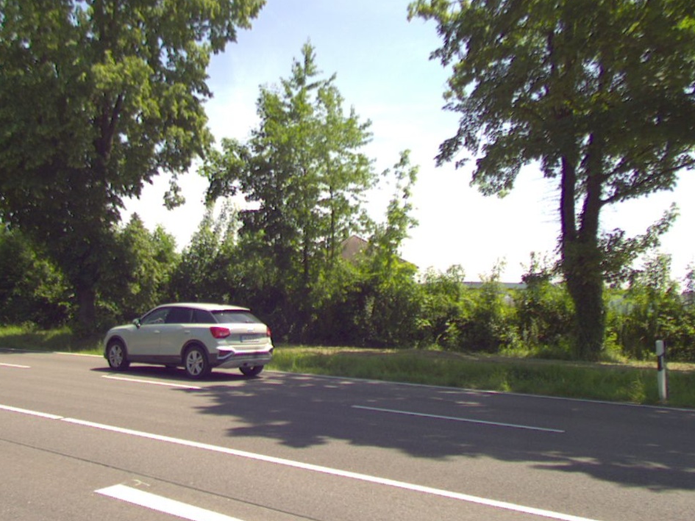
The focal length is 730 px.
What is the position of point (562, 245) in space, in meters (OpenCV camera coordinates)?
(6.21, -0.42, 22.65)

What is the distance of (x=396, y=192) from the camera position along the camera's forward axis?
2624 cm

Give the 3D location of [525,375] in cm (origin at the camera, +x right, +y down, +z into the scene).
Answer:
(378, 243, 1643)

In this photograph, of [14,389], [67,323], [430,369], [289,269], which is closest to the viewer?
[14,389]

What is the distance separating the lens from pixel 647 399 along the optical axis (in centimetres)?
1261

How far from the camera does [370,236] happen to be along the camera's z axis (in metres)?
24.3

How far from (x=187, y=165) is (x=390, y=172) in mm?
7046

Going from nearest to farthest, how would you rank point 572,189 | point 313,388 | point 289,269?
point 313,388 < point 572,189 < point 289,269

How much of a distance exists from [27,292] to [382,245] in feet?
60.8

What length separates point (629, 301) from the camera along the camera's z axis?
85.9 feet

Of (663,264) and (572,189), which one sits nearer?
(572,189)

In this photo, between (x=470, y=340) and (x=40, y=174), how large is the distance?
1621 cm

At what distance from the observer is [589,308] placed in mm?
21856

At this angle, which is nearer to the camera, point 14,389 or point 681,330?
point 14,389

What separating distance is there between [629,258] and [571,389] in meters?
9.68

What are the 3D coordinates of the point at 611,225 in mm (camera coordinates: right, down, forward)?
(7381, -940, 22111)

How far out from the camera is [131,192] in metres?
25.9

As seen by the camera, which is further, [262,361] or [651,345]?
[651,345]

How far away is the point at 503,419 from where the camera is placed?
9.99m

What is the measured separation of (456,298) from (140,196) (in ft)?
39.7

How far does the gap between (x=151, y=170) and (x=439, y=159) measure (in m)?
9.85

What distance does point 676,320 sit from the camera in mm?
25731

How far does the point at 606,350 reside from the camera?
70.8ft
